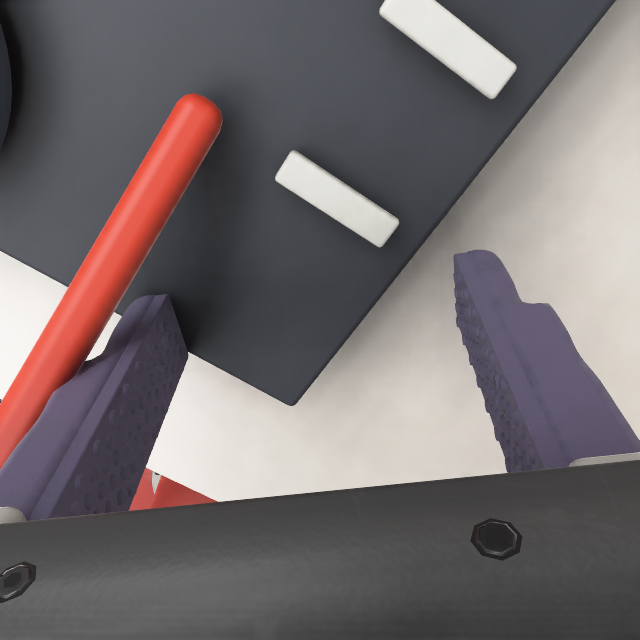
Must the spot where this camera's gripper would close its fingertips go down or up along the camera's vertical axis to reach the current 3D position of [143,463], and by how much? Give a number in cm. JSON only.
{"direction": "down", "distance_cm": 3.3}

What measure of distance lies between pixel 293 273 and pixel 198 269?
0.02 metres

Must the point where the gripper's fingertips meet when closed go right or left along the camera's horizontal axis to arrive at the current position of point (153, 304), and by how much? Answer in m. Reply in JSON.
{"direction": "left", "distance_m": 0.040}

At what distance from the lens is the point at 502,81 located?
121 millimetres

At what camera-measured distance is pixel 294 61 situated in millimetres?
126

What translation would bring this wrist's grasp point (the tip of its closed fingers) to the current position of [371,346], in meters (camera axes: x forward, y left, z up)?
(0.035, -0.018, -0.012)

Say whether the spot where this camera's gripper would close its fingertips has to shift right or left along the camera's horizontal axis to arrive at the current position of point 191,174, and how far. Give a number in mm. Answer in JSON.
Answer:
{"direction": "left", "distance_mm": 25}

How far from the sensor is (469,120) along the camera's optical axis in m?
0.13

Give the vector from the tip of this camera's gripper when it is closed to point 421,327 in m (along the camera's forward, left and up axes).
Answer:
(0.032, -0.034, -0.006)

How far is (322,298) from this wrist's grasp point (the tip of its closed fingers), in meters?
0.003

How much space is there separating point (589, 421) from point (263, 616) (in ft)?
0.18

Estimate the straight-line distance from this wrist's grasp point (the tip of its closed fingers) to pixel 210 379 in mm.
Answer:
60

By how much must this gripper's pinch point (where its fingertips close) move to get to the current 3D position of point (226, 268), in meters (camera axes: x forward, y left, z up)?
(-0.004, 0.022, 0.010)

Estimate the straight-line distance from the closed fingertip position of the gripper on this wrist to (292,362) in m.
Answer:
0.02

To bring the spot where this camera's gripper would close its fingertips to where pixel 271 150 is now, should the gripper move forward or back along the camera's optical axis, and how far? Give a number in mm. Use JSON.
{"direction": "back", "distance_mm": 18}

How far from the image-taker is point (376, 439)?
206 mm

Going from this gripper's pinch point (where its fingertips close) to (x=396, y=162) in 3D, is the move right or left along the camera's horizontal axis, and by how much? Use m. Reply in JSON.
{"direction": "right", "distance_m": 0.019}

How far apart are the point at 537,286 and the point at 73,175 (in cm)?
13.2

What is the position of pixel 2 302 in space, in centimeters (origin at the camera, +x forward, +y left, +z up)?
(18.3, 9.9, 0.5)

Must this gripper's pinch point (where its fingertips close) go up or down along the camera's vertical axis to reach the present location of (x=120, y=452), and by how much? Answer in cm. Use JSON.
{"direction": "down", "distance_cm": 2.9}
